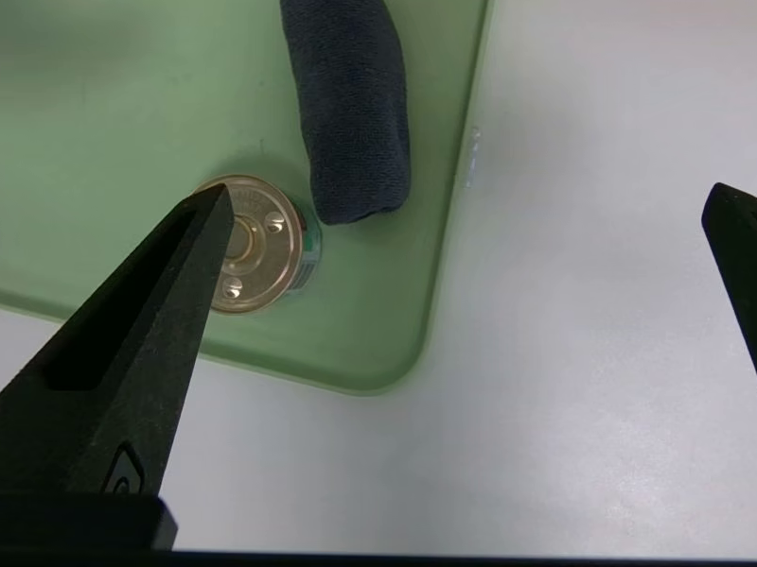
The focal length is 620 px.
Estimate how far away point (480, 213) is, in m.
0.306
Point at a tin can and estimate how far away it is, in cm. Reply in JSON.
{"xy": [275, 244], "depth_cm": 28.4}
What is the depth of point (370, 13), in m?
0.273
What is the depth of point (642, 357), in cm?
28.8
